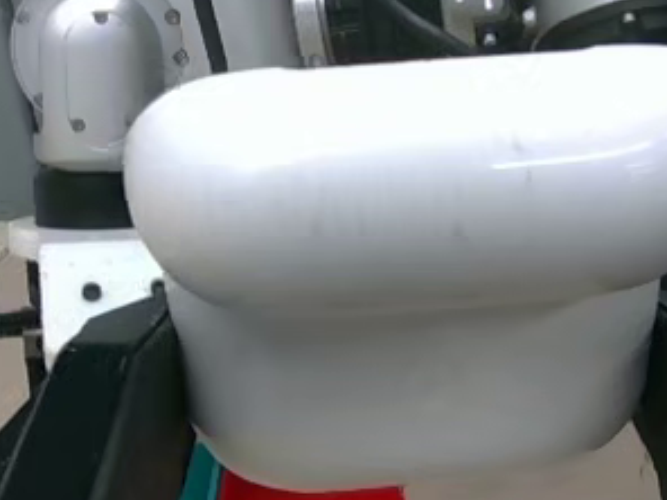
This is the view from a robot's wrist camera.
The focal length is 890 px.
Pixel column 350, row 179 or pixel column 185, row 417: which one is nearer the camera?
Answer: Pixel column 350, row 179
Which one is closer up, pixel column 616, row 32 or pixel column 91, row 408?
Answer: Pixel column 91, row 408
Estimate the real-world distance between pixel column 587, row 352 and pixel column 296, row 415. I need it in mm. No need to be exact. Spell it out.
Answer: Thirty millimetres
